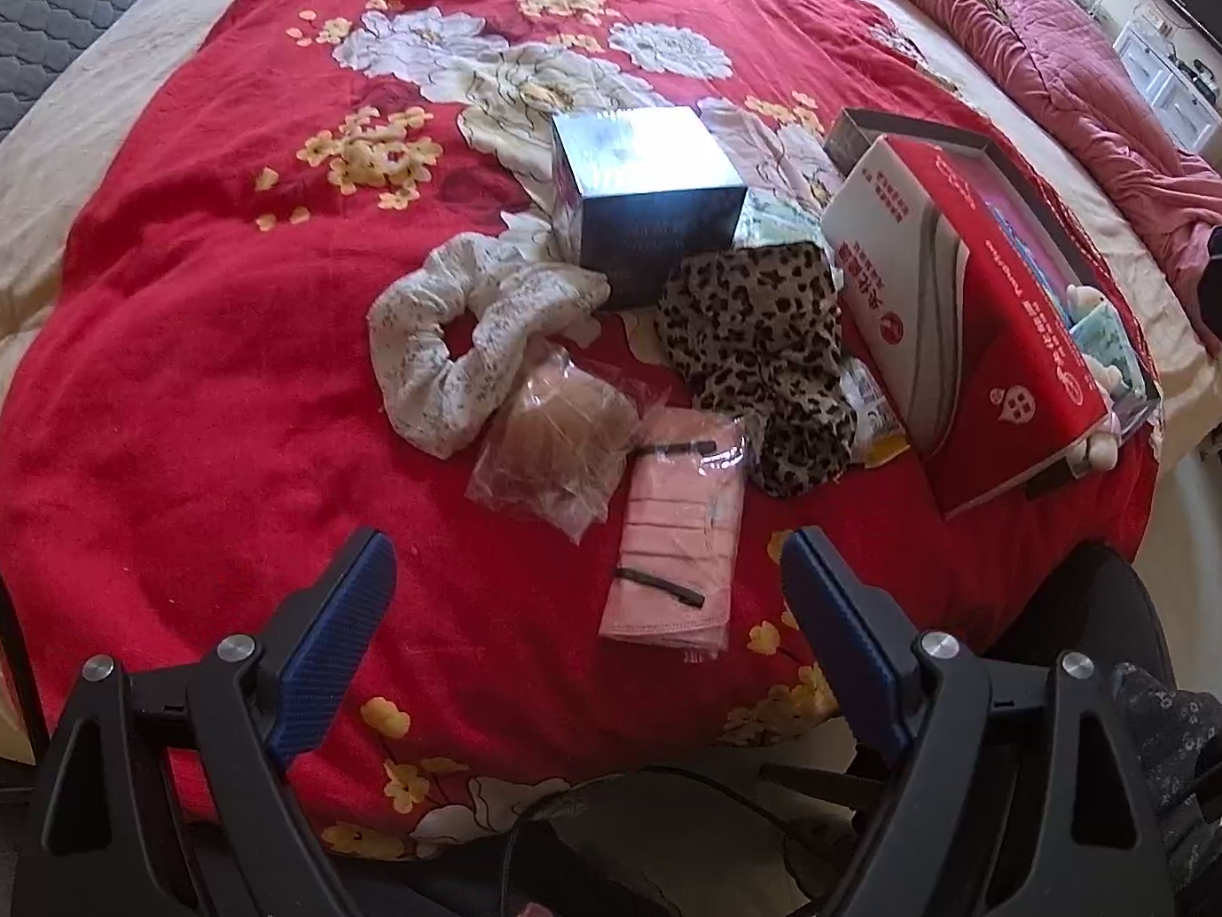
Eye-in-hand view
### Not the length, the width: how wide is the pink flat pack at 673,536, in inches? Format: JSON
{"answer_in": 1.7}

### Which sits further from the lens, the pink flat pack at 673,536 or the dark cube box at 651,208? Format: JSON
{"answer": "dark cube box"}

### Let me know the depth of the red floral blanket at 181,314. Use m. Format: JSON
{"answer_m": 0.205}

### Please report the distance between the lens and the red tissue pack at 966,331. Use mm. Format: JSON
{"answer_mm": 202}

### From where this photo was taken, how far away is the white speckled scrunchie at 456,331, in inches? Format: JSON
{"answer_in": 9.1}

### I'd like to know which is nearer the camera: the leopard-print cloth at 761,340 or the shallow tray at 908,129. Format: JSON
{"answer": "leopard-print cloth"}

